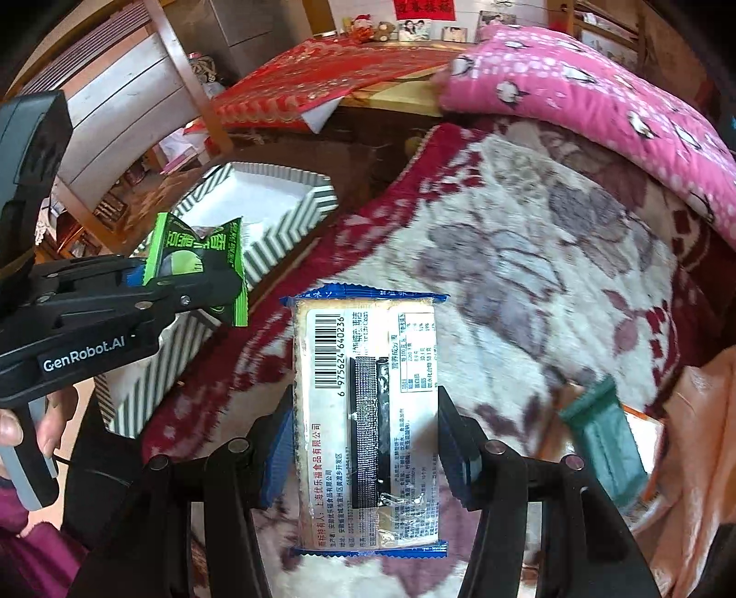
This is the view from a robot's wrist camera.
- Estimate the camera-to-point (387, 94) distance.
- about 44.0 cm
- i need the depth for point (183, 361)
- about 21.5 cm
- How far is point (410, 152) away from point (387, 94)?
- about 14.1 cm
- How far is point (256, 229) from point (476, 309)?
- about 22.4 cm
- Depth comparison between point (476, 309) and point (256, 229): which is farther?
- point (256, 229)
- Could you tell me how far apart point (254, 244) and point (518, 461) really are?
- about 23.4 cm
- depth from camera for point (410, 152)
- about 53.0 cm
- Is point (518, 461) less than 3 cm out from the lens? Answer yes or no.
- no
